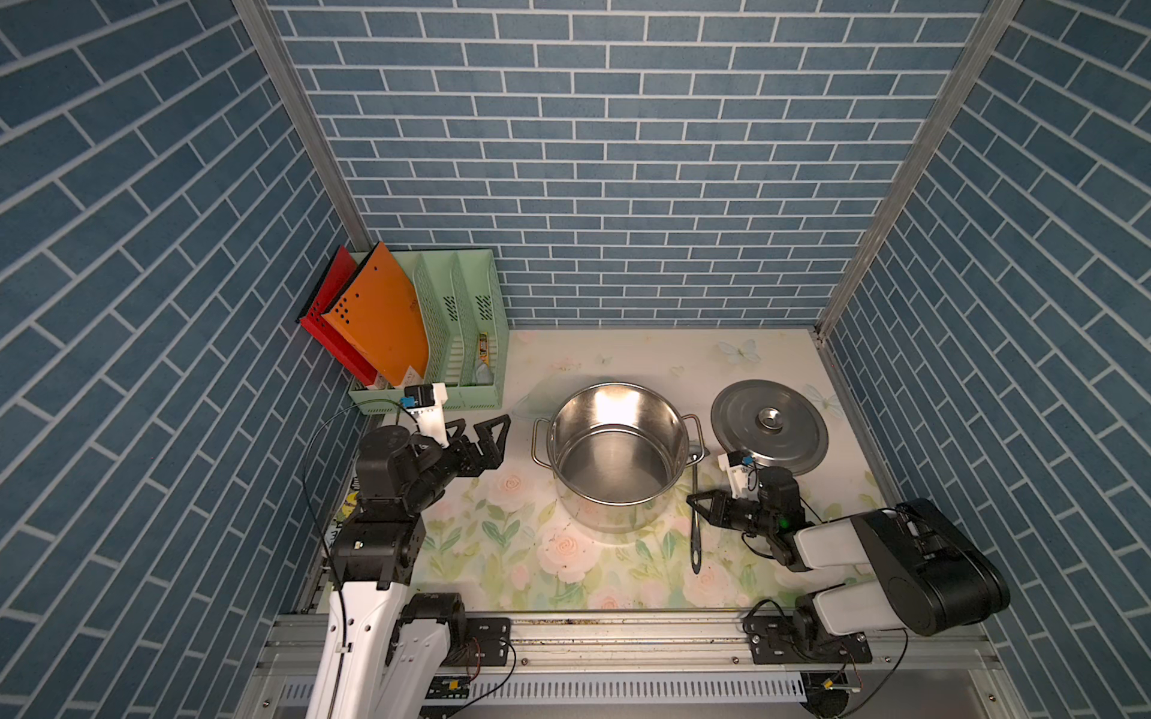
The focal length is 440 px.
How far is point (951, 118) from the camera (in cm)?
82.7
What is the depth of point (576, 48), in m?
0.753
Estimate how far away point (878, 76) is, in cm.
79.8
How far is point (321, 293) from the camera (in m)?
0.868
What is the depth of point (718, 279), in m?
1.140
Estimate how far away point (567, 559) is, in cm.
84.3
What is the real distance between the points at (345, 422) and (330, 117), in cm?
61.9
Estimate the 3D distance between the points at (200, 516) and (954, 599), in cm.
92.8
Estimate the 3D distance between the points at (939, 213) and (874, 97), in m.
0.255
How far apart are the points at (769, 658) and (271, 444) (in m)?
0.916
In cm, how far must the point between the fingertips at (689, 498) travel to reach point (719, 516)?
11.0
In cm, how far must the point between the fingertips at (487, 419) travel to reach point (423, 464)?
14.2
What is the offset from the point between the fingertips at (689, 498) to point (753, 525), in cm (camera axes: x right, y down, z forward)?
9.1, 1.4, -11.3
